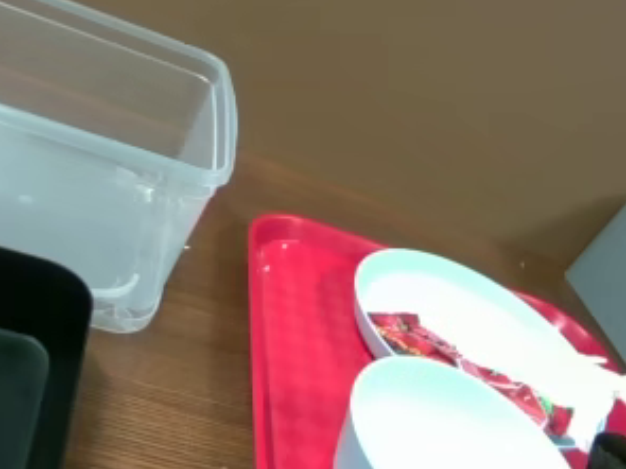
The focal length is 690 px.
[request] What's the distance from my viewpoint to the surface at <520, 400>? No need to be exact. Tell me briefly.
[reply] 40 cm or so.
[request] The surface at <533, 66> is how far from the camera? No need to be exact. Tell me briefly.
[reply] Close to 61 cm.
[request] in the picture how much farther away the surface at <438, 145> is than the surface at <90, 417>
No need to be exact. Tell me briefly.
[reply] Just about 33 cm.
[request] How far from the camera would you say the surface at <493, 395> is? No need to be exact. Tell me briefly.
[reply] Around 37 cm.
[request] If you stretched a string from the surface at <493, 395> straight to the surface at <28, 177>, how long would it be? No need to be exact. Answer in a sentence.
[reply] That's roughly 26 cm.
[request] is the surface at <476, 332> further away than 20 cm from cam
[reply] Yes
